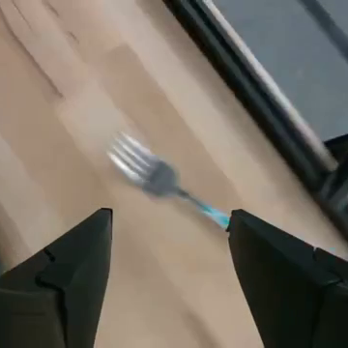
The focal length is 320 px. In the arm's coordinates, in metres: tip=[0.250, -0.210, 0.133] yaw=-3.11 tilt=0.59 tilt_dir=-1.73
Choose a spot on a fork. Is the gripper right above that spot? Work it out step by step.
Fork: at (154, 174)
Going straight down, the gripper lands at: (136, 237)
Gap right in the image ≈ 0.015 m
Gap up in the image ≈ 0.053 m
Image right, in the arm's axes = (cos(yaw), sin(yaw)) = (cos(-3.11), sin(-3.11)) = (-1.000, -0.032)
Image up, in the arm's axes = (-sin(yaw), cos(yaw)) = (0.032, -1.000)
Move = gap right × image right + gap up × image up = 0.015 × (-1.000, -0.032) + 0.053 × (0.032, -1.000) = (-0.013, -0.053) m
Goal = tip + move = (0.250, -0.210) + (-0.013, -0.053) = (0.237, -0.263) m
Distance to move = √((-0.013)² + (-0.053)²) = 0.055 m
Lined up (within 0.02 m)? 0.055 ≥ 0.02, so no
